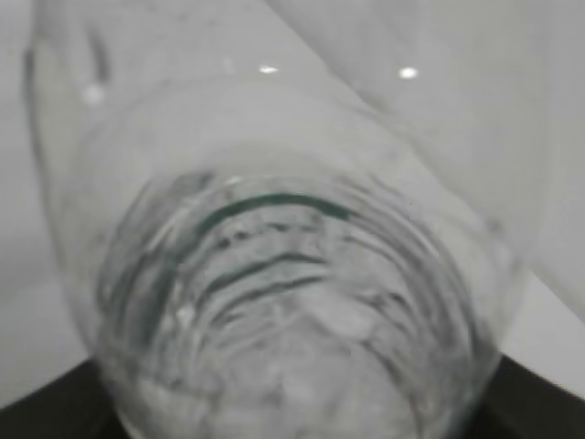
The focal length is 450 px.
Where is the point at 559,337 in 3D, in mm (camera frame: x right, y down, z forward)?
(226, 115, 386)

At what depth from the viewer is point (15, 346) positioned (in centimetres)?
24.9

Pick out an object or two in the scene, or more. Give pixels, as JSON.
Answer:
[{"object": "bottle", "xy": [292, 302]}]

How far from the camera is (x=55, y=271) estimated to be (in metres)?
0.287

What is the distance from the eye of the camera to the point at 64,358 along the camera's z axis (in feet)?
0.829

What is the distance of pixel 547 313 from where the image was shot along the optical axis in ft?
1.313

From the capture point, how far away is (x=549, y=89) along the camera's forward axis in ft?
1.350

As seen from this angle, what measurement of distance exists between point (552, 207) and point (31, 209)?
458mm

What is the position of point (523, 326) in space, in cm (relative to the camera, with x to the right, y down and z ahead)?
(19.2, 10.4, 38.1)

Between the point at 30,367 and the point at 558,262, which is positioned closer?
the point at 30,367

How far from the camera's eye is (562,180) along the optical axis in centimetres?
43.9

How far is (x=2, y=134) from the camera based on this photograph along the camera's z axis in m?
0.354

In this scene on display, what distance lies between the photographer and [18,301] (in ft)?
0.877

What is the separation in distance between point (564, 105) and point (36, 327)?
0.455m

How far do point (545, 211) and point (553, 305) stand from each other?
9.5 centimetres

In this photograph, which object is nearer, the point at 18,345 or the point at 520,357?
the point at 18,345

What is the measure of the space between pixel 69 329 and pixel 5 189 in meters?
0.124
